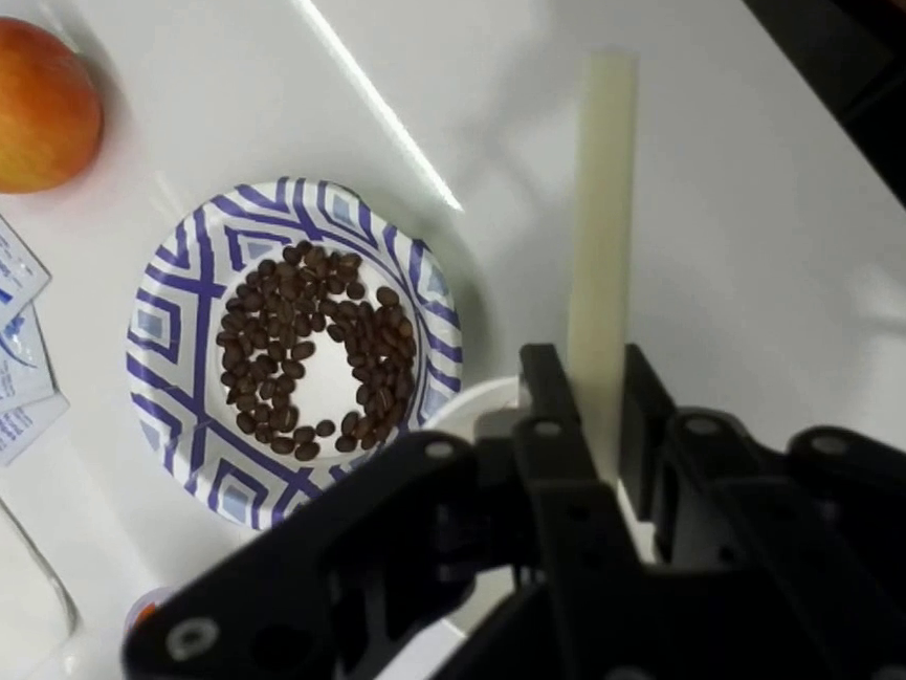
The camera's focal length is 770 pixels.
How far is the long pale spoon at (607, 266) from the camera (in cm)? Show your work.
True size ≈ 1.1 cm
Endpoints: (573, 265), (629, 268)
Size in pixels = √((629 - 573)² + (268 - 265)²) = 56 px
Depth = focal length · true size / size in pixels = 770 · 1.1 / 56 = 15.1 cm
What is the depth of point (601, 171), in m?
0.16
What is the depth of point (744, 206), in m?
0.33
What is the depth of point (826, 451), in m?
0.12
